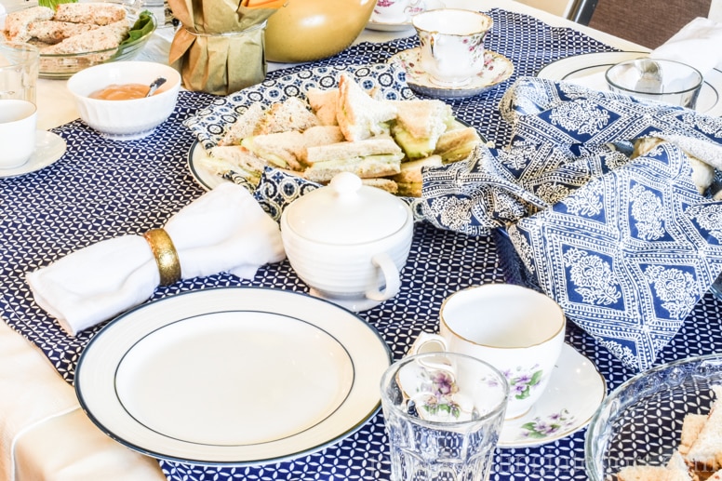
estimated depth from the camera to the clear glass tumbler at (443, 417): 0.846 m
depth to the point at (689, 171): 1.016 m
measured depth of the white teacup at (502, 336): 0.903 m
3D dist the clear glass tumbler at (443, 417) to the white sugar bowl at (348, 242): 0.186 m
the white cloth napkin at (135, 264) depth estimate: 1.027 m
